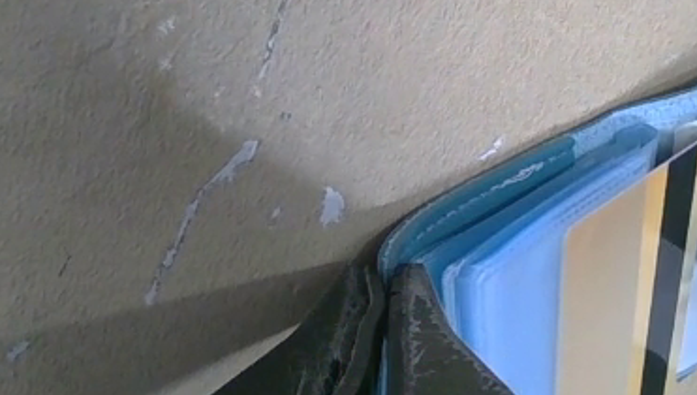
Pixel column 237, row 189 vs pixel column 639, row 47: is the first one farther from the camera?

no

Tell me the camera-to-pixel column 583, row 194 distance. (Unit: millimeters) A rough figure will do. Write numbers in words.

one hundred sixty-seven millimetres

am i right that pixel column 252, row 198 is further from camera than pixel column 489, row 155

no

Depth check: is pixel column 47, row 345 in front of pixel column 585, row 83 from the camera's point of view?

yes

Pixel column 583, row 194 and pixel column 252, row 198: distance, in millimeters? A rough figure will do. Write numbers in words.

seventy-three millimetres

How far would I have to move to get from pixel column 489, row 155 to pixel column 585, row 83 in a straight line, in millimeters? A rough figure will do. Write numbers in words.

twenty-eight millimetres

